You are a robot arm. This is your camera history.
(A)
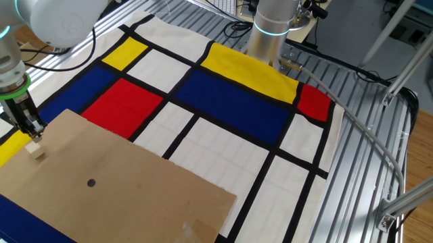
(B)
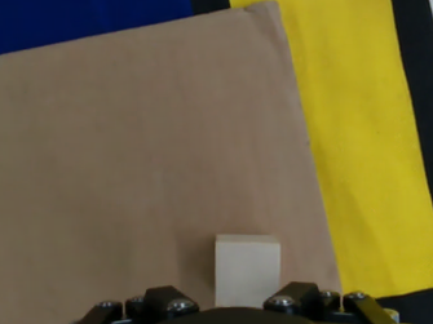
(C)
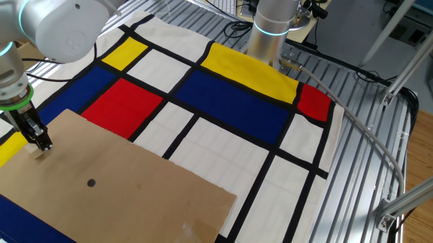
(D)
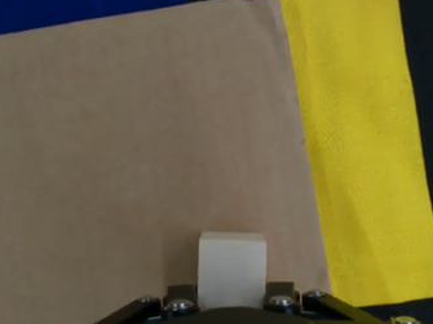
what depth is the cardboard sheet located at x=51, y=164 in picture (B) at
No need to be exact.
0.30 m.
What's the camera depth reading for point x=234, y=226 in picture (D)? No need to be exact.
0.29 m.
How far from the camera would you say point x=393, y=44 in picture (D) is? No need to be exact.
0.29 m.
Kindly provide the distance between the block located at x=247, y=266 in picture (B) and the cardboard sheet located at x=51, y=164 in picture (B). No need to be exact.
0.11 m.
